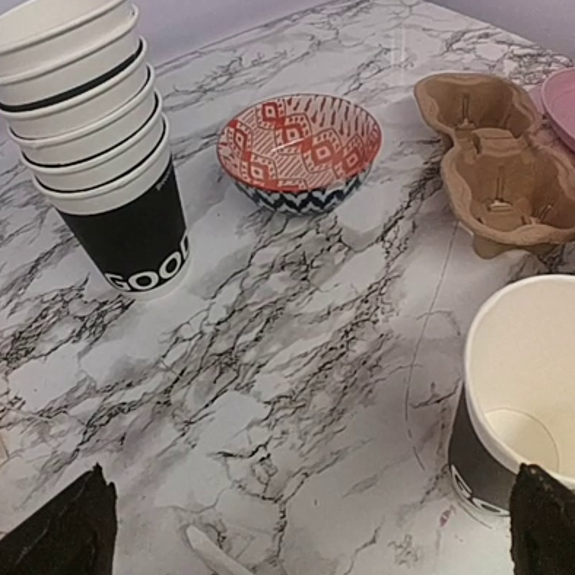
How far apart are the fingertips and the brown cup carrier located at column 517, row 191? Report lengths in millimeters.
323 mm
